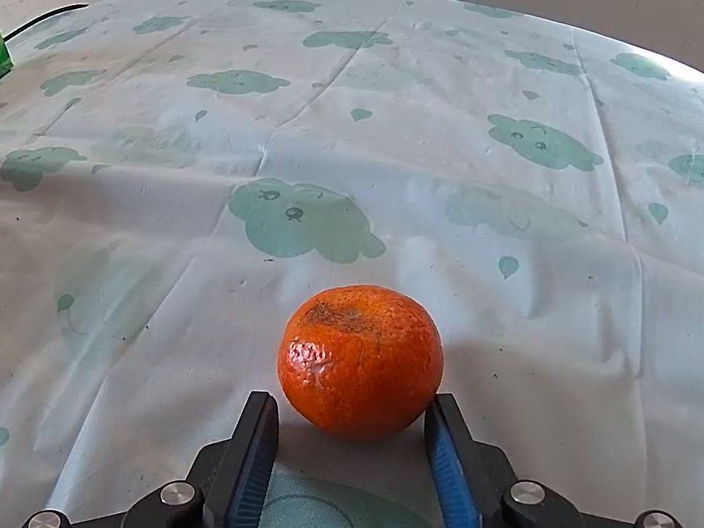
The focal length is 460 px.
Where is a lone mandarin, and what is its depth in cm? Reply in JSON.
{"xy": [360, 360], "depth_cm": 10.3}
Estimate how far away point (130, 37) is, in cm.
34.8
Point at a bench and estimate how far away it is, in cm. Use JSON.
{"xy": [576, 230], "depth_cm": 17.1}
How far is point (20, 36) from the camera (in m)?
0.42
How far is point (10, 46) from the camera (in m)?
0.40
